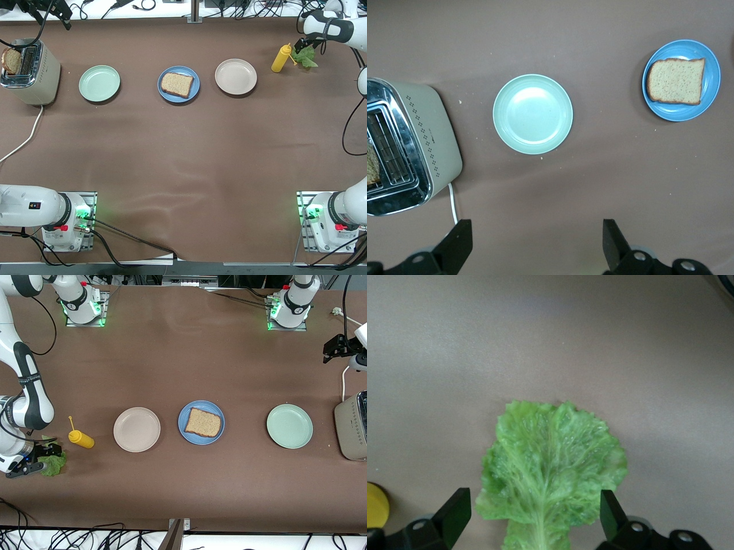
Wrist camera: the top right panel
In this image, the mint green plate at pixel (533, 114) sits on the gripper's left.
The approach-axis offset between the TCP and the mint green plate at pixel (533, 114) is 412 mm.
